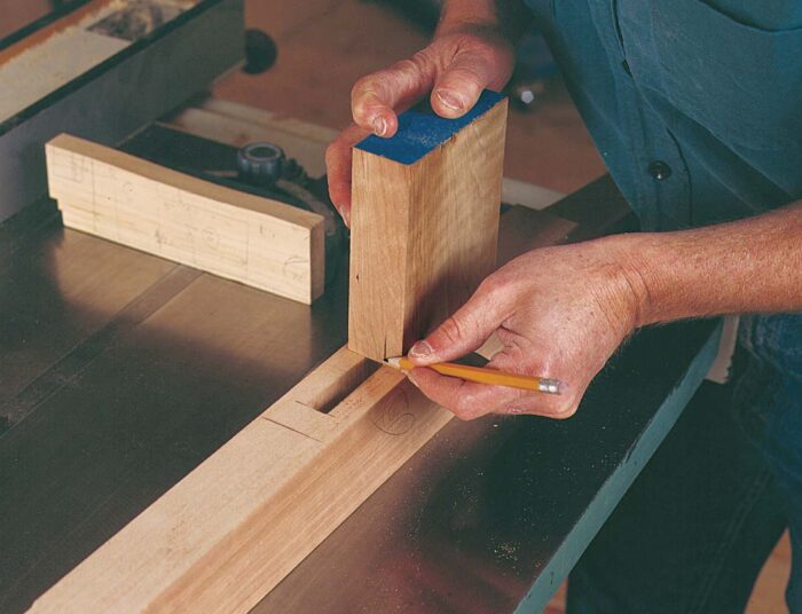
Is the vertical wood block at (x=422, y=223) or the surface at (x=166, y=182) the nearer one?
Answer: Should be the vertical wood block at (x=422, y=223).
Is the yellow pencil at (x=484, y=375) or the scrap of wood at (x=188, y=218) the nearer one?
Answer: Should be the yellow pencil.
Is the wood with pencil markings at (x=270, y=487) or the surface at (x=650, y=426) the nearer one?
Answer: Should be the wood with pencil markings at (x=270, y=487).
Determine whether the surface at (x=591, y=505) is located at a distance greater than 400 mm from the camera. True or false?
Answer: True
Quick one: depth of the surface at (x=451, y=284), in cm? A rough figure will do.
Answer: Roughly 94 cm.
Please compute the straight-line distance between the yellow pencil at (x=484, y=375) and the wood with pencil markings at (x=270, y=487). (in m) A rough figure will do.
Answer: The distance is about 0.12 m.
